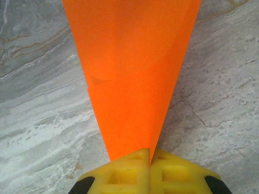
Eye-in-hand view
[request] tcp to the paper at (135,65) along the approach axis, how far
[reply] About 2.8cm.
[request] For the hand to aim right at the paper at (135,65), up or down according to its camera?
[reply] Up.
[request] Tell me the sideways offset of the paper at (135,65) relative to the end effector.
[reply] 0.8cm to the left.
